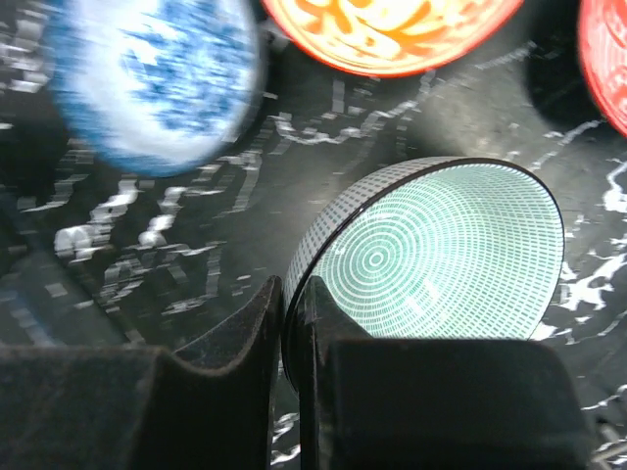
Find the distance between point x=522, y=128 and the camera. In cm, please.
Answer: I'd estimate 19.9 centimeters.
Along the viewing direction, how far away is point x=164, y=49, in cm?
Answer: That's 22.5 centimeters.
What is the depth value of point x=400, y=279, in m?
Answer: About 0.174 meters from the camera.
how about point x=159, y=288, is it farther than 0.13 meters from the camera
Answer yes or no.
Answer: yes
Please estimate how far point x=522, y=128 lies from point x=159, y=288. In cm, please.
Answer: 25.9 centimeters or so.
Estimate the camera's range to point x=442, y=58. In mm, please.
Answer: Somewhere near 150 millimeters.
